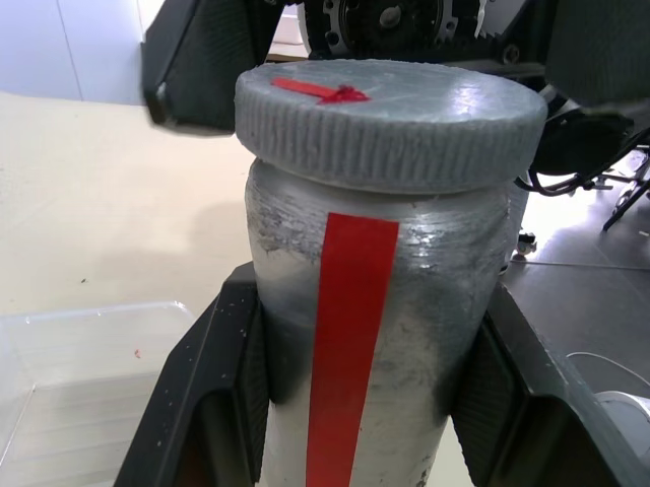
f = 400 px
Query: How long would a straight line from the point at column 528, row 58 to the point at column 242, row 418 be?
[A] 1.9 inches [B] 4.0 inches
Result: B
Query: Looking from the camera, how much further away is the point at column 425, row 68 than the point at column 301, row 154 in inches?
Result: 0.9 inches.
Query: I want to know how far the point at column 269, row 404 is from the point at column 522, row 169.
[A] 5.0 inches [B] 1.2 inches [C] 0.6 inches [D] 2.4 inches
Result: D
Query: Find the depth of the point at column 452, row 411.
[A] 2.1 inches [B] 1.5 inches [C] 3.1 inches
Result: C
